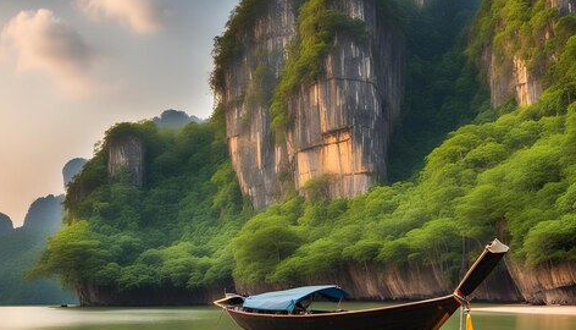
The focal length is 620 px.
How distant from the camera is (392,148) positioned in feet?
229

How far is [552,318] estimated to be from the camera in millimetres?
24492

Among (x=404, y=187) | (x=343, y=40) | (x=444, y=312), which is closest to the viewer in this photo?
(x=444, y=312)

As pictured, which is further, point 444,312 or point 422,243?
point 422,243

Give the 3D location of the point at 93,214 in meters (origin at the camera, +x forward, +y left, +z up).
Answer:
(76.51, 24.29, -6.17)

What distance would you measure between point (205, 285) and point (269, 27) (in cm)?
3454

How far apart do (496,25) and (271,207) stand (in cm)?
3069

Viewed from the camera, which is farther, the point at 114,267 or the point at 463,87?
the point at 463,87

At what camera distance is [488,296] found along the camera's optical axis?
42.6 meters

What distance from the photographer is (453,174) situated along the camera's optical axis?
152ft

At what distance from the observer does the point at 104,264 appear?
204ft

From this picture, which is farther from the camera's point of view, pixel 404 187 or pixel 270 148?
pixel 270 148

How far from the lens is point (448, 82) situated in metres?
76.1

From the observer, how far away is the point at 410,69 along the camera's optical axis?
79.1 m

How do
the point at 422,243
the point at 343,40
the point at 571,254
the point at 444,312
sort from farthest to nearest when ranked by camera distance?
the point at 343,40 > the point at 422,243 > the point at 571,254 > the point at 444,312

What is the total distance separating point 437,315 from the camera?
1328 cm

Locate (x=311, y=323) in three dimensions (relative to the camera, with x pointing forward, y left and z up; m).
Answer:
(15.65, -0.59, -3.97)

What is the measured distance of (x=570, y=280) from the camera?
31.6m

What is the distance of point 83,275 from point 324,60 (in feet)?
110

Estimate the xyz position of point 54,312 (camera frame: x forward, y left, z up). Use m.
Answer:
(47.05, 17.94, -11.28)

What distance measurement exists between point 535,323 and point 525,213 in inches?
492

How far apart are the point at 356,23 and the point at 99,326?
49.4 m

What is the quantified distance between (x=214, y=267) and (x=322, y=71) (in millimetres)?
24088
